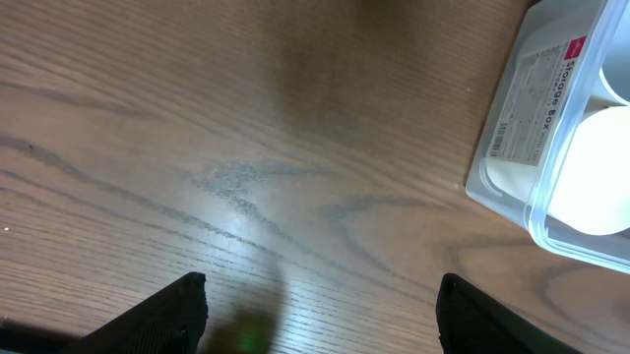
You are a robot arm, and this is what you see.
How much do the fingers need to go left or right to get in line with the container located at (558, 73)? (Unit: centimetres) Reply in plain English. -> Estimate: 13.9 cm to the right.
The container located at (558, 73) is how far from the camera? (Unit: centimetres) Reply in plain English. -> Estimated at 18.5 cm.
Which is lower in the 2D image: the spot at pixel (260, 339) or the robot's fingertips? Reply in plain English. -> In the 2D image, the spot at pixel (260, 339) appears lower than the robot's fingertips.
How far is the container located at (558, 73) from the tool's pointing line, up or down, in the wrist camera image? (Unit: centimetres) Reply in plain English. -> 4.6 cm up in the wrist view.
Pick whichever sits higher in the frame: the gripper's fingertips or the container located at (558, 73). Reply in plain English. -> In the frame, the container located at (558, 73) appears higher than the gripper's fingertips.
